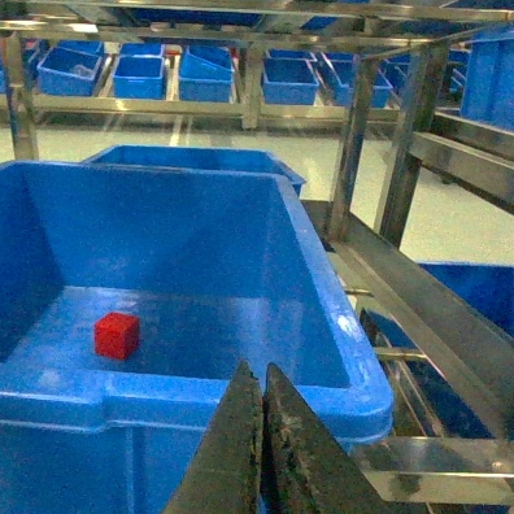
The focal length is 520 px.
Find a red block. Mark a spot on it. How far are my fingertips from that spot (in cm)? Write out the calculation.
Where the fingertips would meet: pixel (254, 382), depth ≈ 10.1 cm
Red block: pixel (116, 329), depth ≈ 53.3 cm
Forward = object depth − fingertip depth = 53.3 − 10.1 = 43.2 cm
Right of the fingertips ≈ -10.3 cm
Down from the fingertips ≈ 4.3 cm
Straight-line distance = √(forward² + right² + down²) = √(43.2² + (-10.3)² + 4.3²) = 44.6 cm
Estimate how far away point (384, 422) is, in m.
0.209
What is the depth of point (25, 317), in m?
0.622
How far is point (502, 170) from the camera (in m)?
0.689
